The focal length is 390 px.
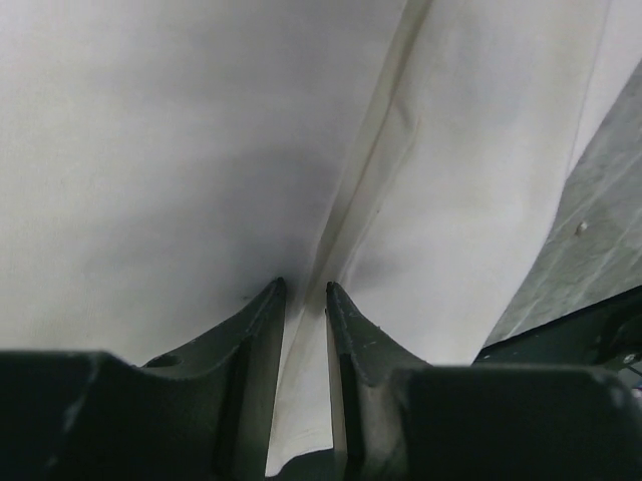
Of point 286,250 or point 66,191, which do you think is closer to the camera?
point 66,191

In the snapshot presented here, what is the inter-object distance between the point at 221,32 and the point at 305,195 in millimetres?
57

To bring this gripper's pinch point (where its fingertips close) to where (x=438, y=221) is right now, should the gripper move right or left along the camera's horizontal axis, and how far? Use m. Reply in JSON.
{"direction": "right", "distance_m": 0.056}

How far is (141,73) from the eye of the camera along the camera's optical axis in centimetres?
10.2

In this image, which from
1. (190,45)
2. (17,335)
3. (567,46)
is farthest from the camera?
(567,46)

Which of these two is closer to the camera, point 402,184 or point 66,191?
point 66,191

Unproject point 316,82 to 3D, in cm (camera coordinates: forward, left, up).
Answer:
(12.2, 0.1, 5.0)

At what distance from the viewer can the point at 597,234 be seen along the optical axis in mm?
226

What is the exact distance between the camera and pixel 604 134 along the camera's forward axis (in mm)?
184

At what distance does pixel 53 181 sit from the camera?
106 millimetres

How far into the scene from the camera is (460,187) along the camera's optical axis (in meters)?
0.162

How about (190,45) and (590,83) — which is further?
(590,83)

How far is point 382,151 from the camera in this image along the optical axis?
0.143 meters

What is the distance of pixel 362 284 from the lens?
0.554 ft

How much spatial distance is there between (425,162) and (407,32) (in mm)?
45

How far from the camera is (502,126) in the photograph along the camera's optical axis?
0.516 feet

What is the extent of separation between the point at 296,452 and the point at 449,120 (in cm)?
17.9

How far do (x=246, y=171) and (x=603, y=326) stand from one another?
0.300m

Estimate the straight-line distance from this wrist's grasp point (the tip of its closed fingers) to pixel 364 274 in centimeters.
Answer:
3.0

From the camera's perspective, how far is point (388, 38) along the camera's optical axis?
4.91 inches

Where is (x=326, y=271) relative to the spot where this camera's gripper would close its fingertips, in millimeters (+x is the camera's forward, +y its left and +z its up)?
(9, -9, 6)

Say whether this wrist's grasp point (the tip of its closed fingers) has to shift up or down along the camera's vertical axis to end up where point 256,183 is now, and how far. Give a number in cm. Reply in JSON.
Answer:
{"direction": "up", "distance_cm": 3.7}

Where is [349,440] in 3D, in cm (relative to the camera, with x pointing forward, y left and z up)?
(6.1, -0.5, -3.1)

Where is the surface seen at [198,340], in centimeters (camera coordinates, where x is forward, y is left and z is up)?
(8.9, 2.8, -2.2)

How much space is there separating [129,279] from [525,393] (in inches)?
4.93

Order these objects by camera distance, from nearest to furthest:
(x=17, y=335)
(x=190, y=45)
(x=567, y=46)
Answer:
(x=190, y=45) → (x=17, y=335) → (x=567, y=46)

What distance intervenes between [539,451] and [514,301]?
221 mm
